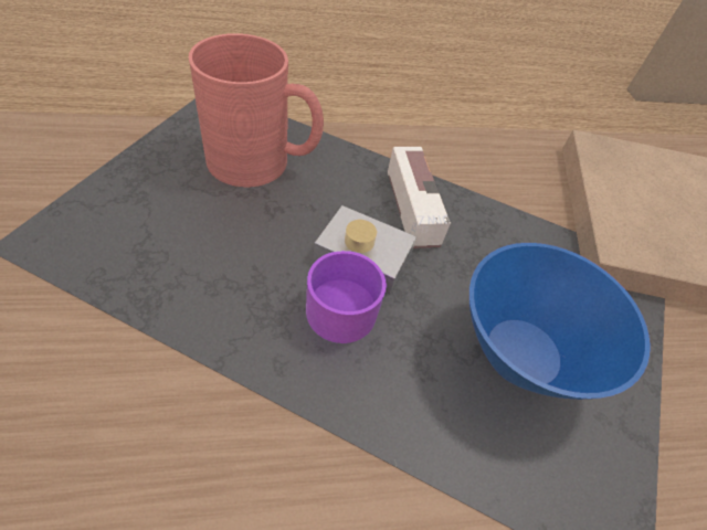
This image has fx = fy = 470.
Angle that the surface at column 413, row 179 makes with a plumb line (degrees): 90
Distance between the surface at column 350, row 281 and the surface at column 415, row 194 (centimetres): 9.9
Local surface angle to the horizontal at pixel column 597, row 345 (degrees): 61
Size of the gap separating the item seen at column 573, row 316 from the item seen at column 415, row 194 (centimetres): 6.1
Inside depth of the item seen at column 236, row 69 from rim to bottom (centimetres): 10.0
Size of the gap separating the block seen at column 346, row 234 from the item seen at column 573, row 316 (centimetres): 6.1
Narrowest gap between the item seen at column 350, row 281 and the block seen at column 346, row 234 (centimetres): 0.7
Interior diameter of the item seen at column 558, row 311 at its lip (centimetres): 11.3
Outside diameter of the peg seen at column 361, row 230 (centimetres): 2.5
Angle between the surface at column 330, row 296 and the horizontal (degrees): 0
